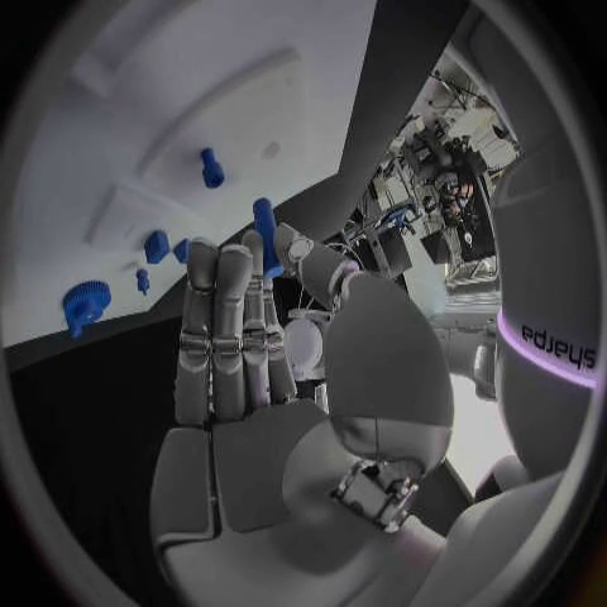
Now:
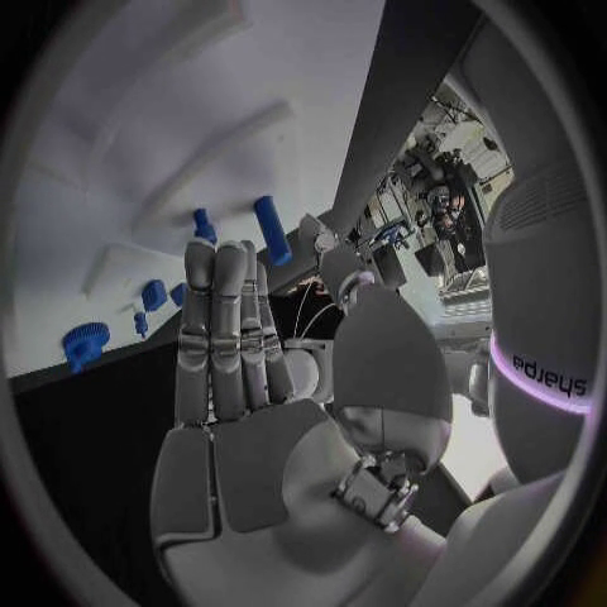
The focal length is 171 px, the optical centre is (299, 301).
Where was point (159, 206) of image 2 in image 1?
[168, 142]
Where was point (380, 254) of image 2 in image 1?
[385, 237]
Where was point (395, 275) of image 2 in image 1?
[401, 258]
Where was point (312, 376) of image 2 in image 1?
[316, 348]
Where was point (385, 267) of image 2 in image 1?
[390, 250]
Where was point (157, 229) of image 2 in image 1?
[163, 168]
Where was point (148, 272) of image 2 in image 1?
[152, 220]
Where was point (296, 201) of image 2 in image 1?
[302, 160]
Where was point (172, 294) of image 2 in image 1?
[176, 249]
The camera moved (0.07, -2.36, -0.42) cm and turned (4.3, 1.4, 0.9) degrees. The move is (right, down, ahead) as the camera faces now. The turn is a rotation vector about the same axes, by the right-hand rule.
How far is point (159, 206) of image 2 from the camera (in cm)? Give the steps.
Match in image 1: (168, 142)
Lens distortion: too large to triangulate
Depth by eye ≈ 7.1 cm
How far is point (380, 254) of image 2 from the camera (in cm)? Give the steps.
Match in image 1: (385, 237)
Lens distortion: too large to triangulate
Depth by eye ≈ 122.8 cm
